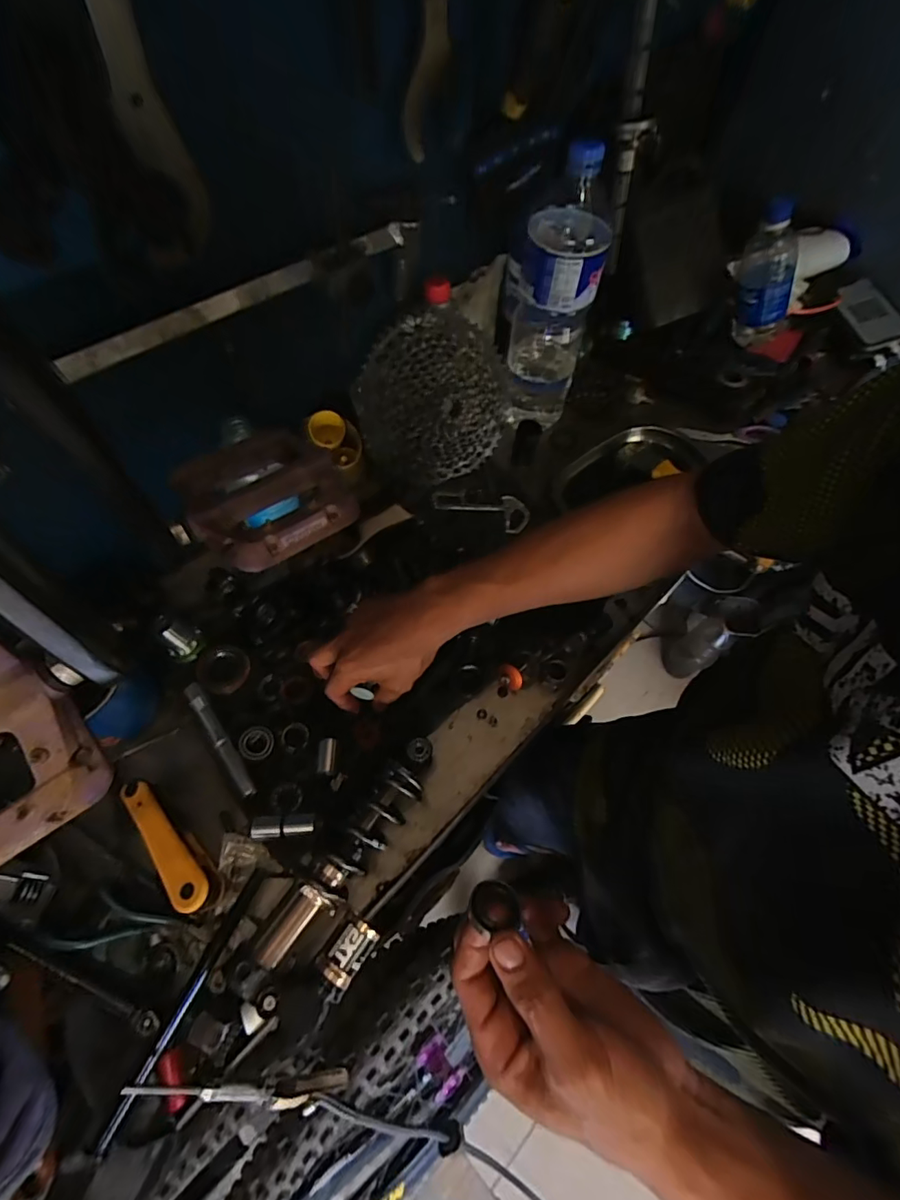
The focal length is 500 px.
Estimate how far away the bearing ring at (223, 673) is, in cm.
53.9
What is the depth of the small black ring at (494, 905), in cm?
26.5
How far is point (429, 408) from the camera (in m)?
0.582
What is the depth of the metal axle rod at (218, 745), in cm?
49.6
